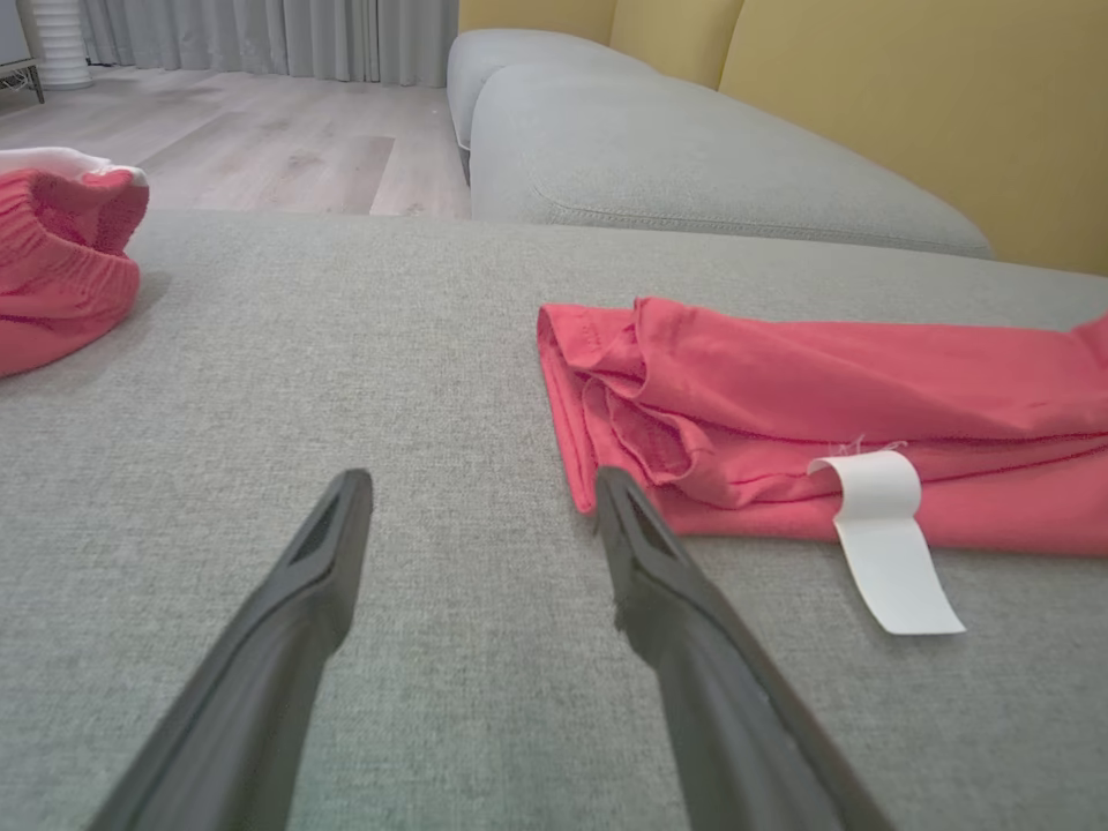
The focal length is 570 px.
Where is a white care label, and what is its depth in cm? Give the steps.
Location: (882, 540)
Endpoints: (855, 455), (931, 634)
Span in the image = sqrt((931 - 855)**2 + (634 - 455)**2) = 194 px
True span ~ 5.2 cm
Distance = focal length * true span / span in the image = 570 * 5.2 / 194 = 15.3 cm
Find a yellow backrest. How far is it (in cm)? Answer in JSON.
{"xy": [1031, 102], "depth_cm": 62.9}
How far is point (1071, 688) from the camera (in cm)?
14.1
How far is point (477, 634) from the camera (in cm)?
14.1
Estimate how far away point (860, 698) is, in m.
0.136
